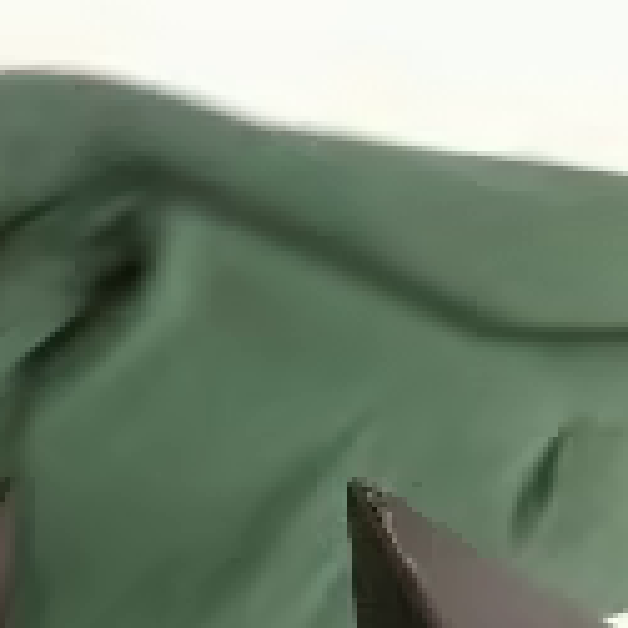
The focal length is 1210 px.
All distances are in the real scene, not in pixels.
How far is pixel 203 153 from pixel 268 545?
122 mm

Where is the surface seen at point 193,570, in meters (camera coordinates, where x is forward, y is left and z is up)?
(0.317, 0.032, -0.068)

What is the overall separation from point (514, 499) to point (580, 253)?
8.9cm

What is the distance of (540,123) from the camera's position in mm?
320

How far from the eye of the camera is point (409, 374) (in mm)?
333

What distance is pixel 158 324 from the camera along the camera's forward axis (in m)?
0.271

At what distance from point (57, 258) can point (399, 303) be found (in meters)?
0.103

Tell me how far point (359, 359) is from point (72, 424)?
8.3 cm

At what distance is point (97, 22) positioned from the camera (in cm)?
22.9

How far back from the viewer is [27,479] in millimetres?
268

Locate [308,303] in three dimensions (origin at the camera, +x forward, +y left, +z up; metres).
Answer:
(0.297, 0.001, 0.002)

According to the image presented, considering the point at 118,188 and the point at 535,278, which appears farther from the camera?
the point at 535,278

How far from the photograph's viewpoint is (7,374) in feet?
0.826

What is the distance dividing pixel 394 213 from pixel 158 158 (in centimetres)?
7.2

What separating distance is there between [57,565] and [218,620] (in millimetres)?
64

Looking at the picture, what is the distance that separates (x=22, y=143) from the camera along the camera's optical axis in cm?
22.8

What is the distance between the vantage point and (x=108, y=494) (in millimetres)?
285

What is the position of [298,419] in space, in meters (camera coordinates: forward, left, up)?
(0.314, 0.004, -0.027)

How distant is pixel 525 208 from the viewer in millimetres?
327
